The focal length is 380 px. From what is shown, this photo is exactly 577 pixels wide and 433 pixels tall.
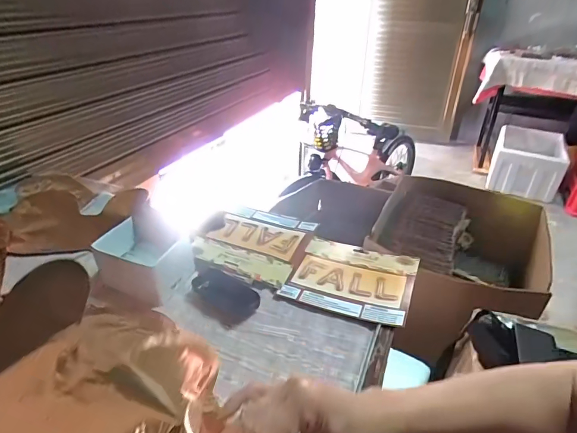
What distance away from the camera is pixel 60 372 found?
15.48 inches

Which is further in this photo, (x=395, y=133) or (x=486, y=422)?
(x=395, y=133)

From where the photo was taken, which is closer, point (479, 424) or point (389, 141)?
point (479, 424)

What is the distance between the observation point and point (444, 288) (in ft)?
3.009

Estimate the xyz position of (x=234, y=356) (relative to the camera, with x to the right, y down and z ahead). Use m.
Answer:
(-0.070, 0.181, 0.495)

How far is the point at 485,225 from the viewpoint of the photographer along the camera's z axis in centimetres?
132.7

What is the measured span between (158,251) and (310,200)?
37.09 inches

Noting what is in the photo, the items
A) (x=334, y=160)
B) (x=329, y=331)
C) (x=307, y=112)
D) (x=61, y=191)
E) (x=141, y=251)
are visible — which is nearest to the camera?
(x=329, y=331)

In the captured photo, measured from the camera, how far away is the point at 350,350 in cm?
50.2

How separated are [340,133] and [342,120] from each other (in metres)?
0.078

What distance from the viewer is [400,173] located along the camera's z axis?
222.4cm

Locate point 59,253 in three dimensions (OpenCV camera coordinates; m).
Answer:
(-0.391, 0.062, 0.654)

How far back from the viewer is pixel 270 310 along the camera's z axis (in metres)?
0.561

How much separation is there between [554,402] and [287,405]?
25.3cm

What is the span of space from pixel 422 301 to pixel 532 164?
2075 millimetres

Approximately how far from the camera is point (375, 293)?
58.0 centimetres

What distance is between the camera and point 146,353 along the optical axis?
40.6 cm

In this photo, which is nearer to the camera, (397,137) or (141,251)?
(141,251)

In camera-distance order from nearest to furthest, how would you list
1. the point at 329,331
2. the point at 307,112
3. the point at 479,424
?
the point at 479,424
the point at 329,331
the point at 307,112

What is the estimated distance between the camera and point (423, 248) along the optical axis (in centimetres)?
111.0

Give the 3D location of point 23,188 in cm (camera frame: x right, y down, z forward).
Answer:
(-58.7, -6.1, 84.8)

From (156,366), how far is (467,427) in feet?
1.010

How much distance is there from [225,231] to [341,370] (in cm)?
32.3
